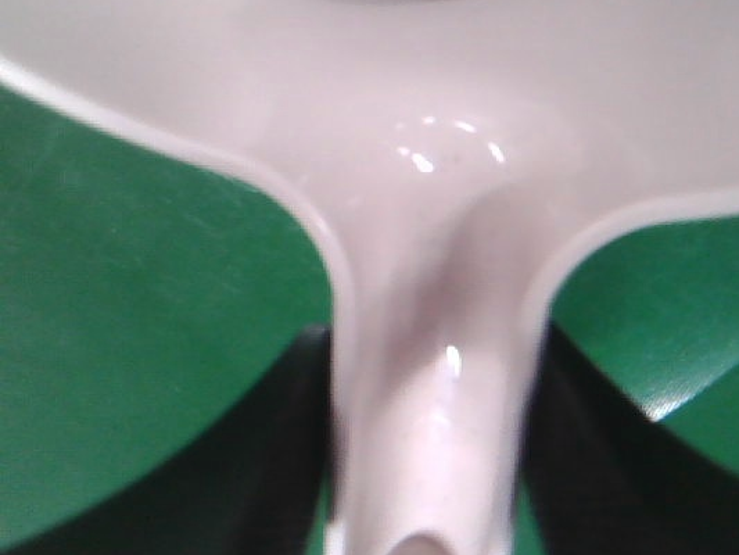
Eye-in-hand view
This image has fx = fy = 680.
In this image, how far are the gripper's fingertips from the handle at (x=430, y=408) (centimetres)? The gap is 1.5 centimetres.
